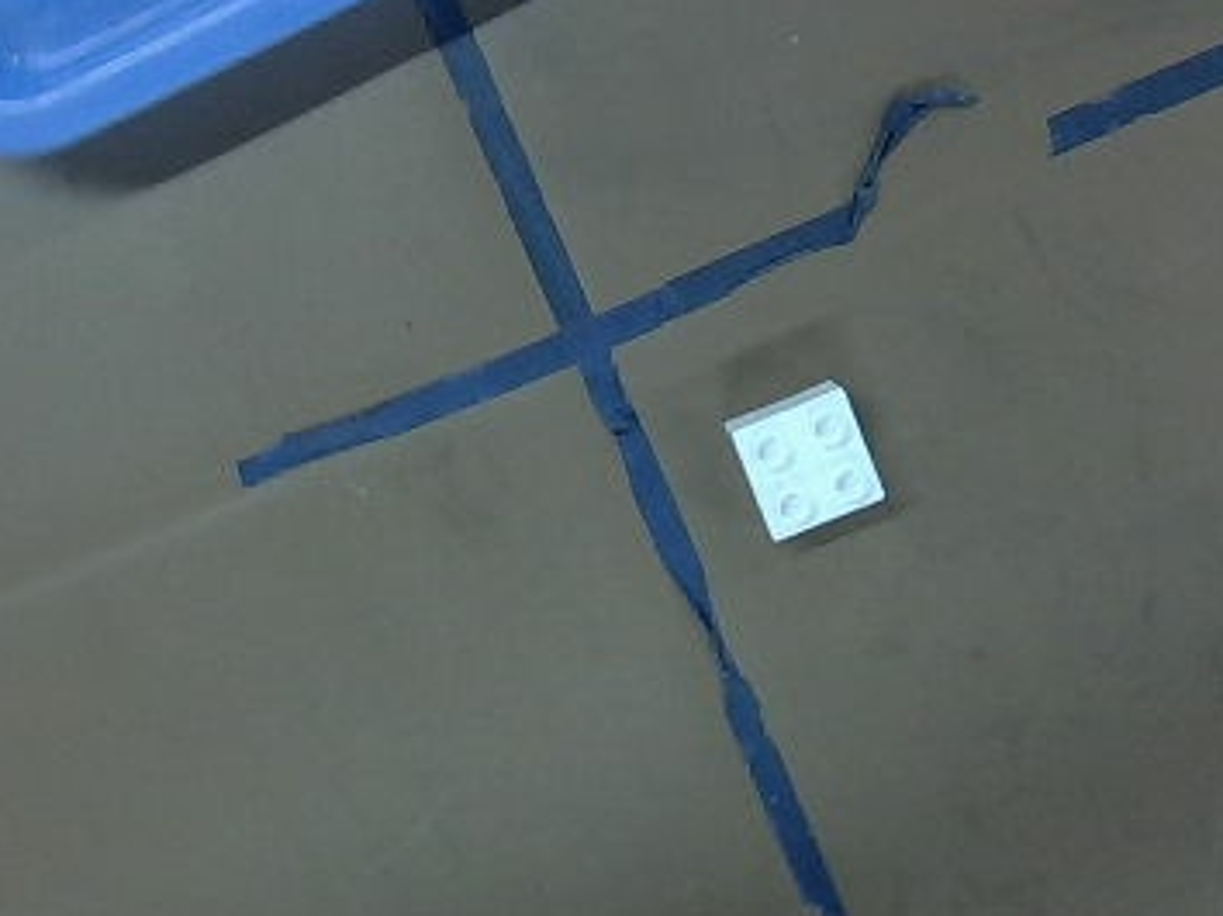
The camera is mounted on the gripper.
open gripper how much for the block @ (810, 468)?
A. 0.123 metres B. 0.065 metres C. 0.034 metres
C.
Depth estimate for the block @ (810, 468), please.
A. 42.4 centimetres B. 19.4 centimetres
A.
